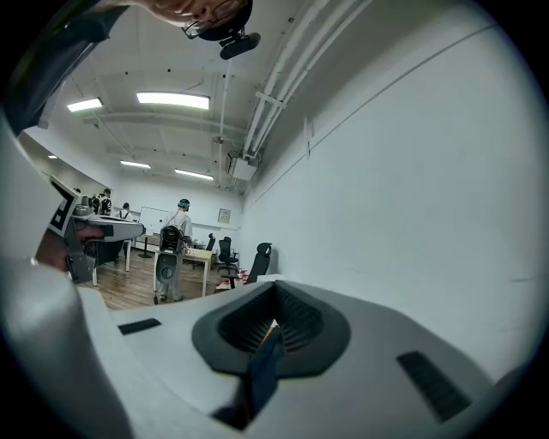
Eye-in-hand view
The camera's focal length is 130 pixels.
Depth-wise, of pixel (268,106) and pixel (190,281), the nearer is pixel (268,106).
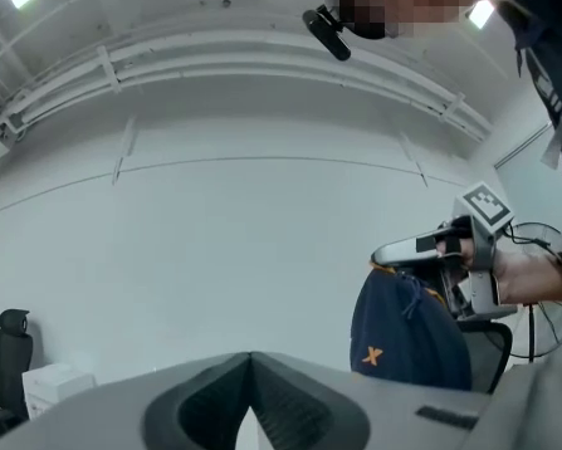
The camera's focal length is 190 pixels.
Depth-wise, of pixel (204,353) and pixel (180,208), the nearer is pixel (204,353).
